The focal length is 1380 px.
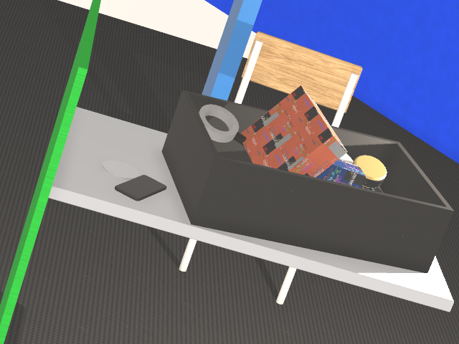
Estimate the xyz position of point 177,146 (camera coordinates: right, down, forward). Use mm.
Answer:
(-125, -61, 3316)

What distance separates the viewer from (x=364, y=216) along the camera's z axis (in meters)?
3.170

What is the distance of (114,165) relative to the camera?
3245 millimetres

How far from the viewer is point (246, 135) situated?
3373mm

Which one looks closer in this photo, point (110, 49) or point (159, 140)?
point (159, 140)

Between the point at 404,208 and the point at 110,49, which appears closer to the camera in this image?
the point at 404,208

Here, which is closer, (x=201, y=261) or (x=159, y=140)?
(x=159, y=140)

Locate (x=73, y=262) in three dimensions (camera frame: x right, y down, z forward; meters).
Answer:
(-0.550, 0.320, 4.870)

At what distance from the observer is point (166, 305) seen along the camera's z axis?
15.752 ft

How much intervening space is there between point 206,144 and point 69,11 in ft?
15.457

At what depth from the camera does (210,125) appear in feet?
10.814

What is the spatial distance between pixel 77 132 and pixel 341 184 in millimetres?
682

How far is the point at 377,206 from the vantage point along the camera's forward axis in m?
3.166

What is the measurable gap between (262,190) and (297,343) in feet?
6.128

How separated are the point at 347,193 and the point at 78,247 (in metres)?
2.040

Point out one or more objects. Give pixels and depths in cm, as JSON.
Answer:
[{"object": "box", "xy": [294, 137], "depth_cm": 321.7}]

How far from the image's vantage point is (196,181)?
3.116 m

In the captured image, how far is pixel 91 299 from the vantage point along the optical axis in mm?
4660
